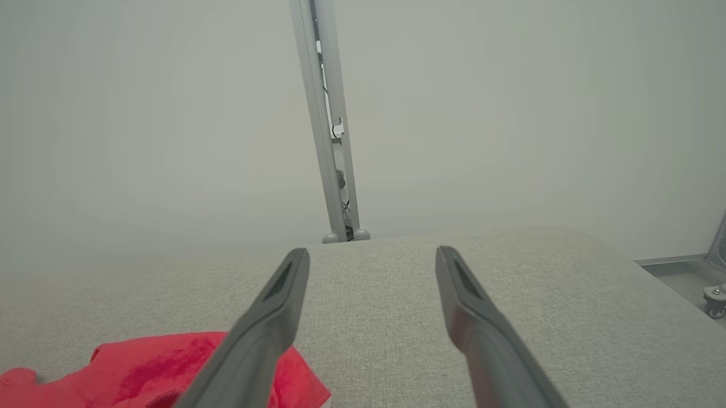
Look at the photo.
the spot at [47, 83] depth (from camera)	61.9 cm
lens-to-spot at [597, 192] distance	73.0 cm
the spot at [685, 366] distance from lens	21.7 cm
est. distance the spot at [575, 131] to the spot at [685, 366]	58.0 cm
